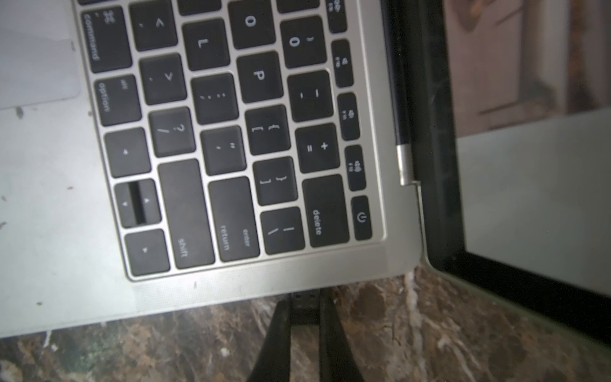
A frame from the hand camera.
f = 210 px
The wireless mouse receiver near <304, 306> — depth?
0.094 m
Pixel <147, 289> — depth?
0.088 m
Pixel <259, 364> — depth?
0.062 m
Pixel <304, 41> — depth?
0.081 m
